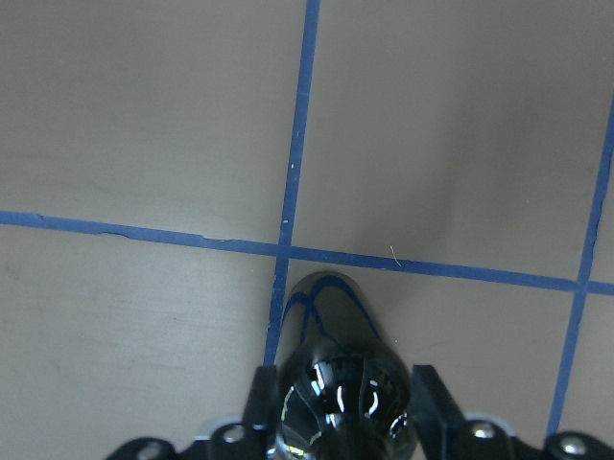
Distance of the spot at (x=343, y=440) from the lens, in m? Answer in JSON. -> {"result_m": 0.161}
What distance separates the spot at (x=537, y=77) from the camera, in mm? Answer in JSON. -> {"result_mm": 339}
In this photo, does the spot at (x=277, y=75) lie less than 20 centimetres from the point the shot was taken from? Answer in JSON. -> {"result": false}
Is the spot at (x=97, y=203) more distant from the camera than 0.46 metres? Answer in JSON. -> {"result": false}
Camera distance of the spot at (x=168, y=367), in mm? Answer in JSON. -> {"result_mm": 360}
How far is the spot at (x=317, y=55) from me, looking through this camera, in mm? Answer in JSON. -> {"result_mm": 334}
